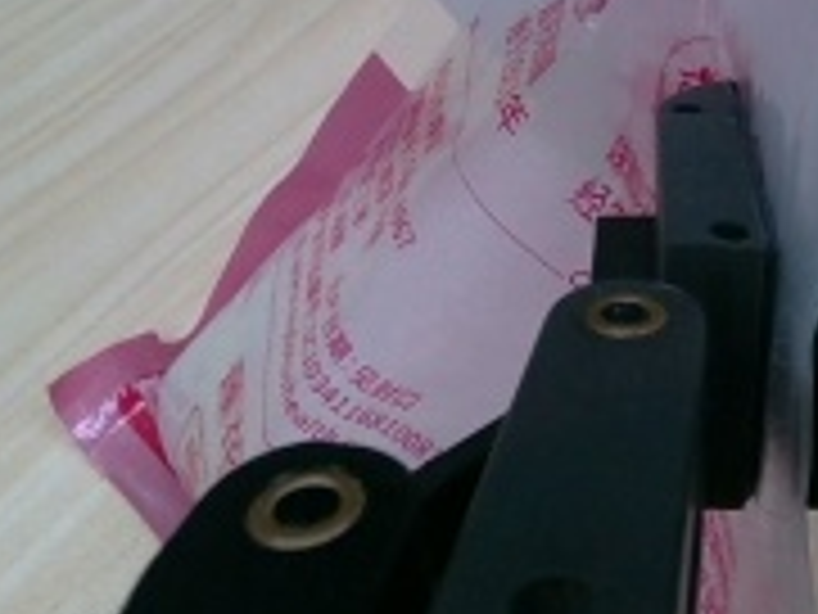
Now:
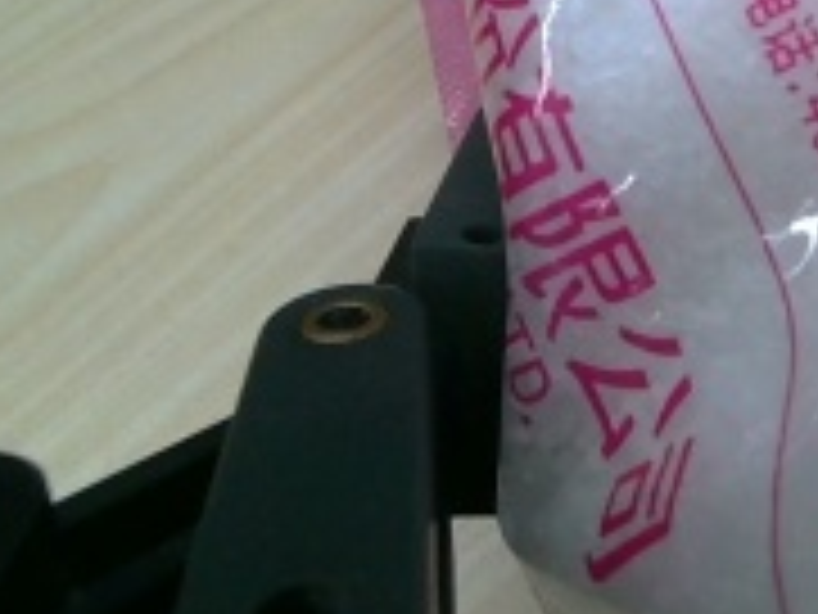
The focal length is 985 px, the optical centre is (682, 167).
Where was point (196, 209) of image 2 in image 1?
out of view
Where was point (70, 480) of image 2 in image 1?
out of view
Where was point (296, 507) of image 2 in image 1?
on the gripper
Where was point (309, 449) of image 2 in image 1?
on the gripper
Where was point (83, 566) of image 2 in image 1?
on the gripper
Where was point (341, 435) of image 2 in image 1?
on the gripper
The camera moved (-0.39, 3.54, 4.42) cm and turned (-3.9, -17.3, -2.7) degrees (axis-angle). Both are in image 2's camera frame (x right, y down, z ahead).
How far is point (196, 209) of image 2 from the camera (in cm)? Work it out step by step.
In image 1: out of view, so can't triangulate
Estimated depth ≈ 16.4 cm
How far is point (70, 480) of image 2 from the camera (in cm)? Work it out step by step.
In image 1: out of view, so can't triangulate
Estimated depth ≈ 14.0 cm
